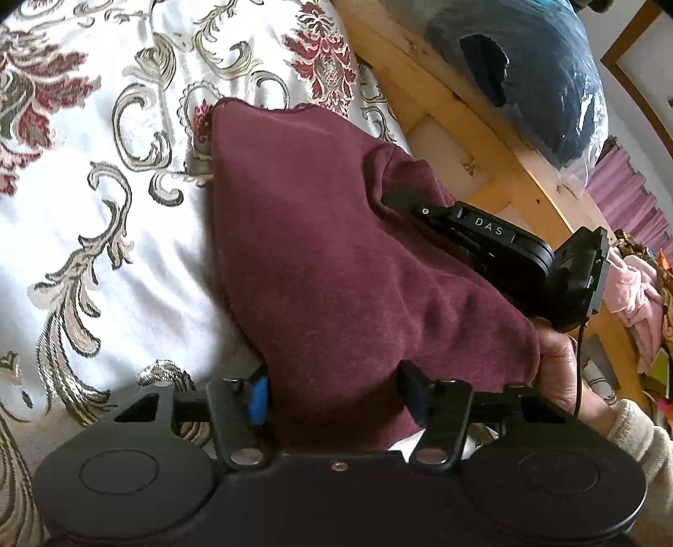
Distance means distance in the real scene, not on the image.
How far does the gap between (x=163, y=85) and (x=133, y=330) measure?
194mm

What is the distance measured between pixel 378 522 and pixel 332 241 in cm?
13.1

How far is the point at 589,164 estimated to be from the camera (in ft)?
0.942

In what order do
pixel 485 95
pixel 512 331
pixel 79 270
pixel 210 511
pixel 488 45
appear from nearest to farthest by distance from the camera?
pixel 210 511, pixel 79 270, pixel 512 331, pixel 488 45, pixel 485 95

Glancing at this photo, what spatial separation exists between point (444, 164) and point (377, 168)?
278mm

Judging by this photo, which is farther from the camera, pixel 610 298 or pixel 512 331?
pixel 610 298

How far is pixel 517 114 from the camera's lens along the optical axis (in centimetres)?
32.0

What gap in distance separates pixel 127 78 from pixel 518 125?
0.441m

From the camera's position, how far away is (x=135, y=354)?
11.8 centimetres

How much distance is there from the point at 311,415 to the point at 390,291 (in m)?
0.068

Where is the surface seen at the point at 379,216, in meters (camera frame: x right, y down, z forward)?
(0.027, -0.051, 0.217)

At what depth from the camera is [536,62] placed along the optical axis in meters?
0.263

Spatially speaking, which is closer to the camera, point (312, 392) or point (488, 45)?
point (312, 392)

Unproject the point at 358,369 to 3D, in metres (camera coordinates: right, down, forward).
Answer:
(0.008, 0.033, 0.130)

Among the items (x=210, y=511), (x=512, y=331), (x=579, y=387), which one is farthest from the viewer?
(x=579, y=387)

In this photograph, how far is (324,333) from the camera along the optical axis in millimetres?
134

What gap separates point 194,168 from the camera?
0.648ft

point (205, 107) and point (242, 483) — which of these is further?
point (205, 107)

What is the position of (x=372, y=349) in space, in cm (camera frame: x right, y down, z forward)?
(1.4, 2.6, 13.4)

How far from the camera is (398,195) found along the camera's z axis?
23.1cm

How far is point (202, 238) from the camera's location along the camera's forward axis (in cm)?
17.4

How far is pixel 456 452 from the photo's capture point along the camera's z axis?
0.199 feet

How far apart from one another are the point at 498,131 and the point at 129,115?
1.524ft
